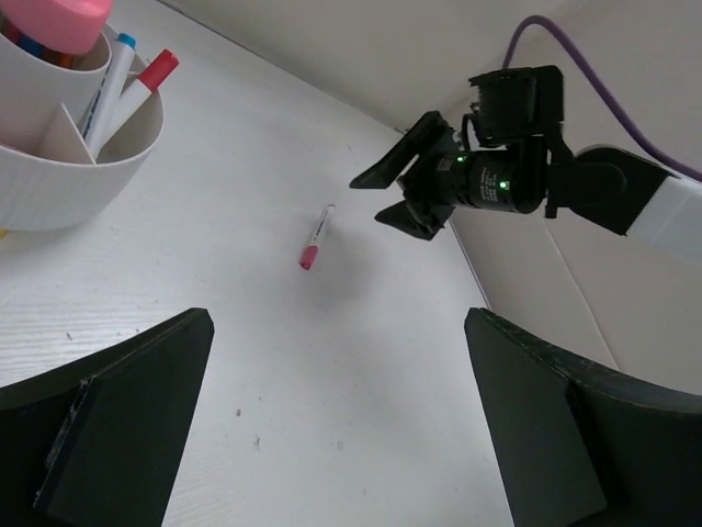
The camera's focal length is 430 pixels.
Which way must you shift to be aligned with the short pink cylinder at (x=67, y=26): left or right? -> left
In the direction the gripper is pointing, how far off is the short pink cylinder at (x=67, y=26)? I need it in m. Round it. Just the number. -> 0.15
